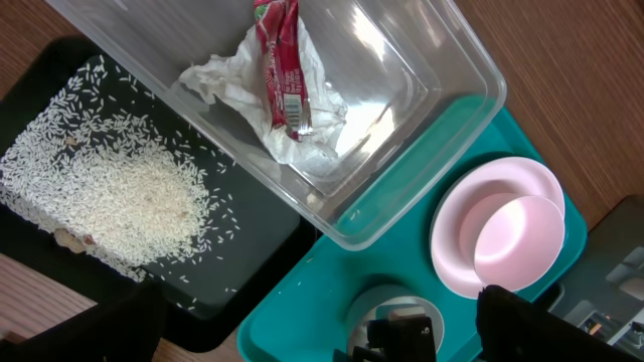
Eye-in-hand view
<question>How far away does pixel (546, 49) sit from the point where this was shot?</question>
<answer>Approximately 0.37 meters.</answer>
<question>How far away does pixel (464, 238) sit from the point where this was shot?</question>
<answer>Approximately 0.38 meters.</answer>
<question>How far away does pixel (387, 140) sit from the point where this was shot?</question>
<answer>Approximately 0.35 meters.</answer>
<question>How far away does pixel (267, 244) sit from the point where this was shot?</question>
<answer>Approximately 0.36 meters.</answer>
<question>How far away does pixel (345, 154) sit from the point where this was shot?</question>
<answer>Approximately 0.35 meters.</answer>
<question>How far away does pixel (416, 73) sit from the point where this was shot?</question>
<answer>Approximately 0.34 meters.</answer>
